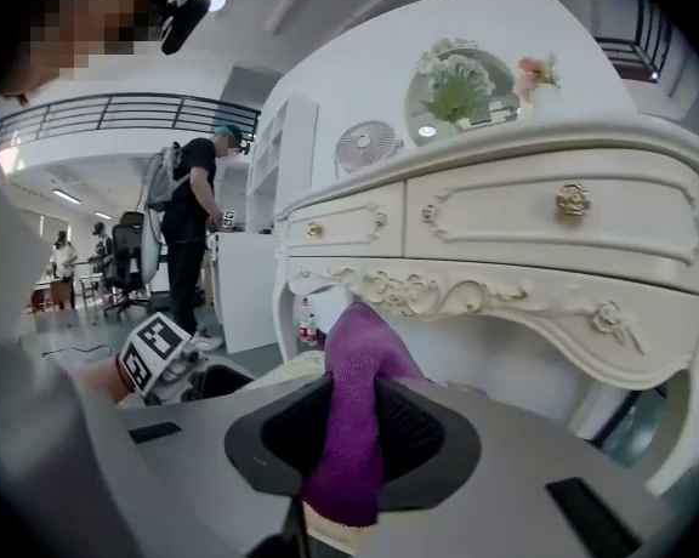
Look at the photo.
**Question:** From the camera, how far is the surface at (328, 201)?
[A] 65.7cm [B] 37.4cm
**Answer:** [B] 37.4cm

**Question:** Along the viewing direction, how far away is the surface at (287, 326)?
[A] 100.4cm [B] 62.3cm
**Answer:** [B] 62.3cm

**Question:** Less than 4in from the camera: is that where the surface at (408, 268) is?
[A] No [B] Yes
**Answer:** [A] No

